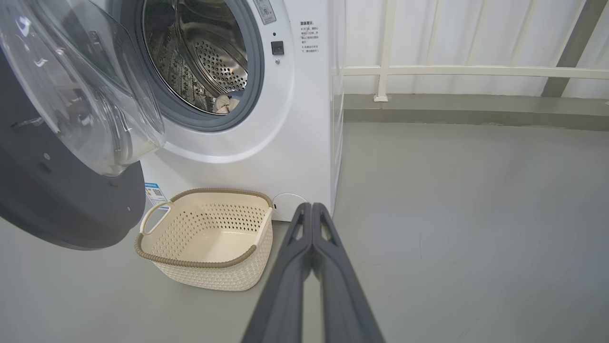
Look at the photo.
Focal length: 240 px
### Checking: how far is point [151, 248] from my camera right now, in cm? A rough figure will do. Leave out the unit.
50

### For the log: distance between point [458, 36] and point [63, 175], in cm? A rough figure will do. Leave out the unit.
130

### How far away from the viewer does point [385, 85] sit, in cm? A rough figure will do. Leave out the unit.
104

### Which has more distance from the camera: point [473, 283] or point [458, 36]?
point [458, 36]

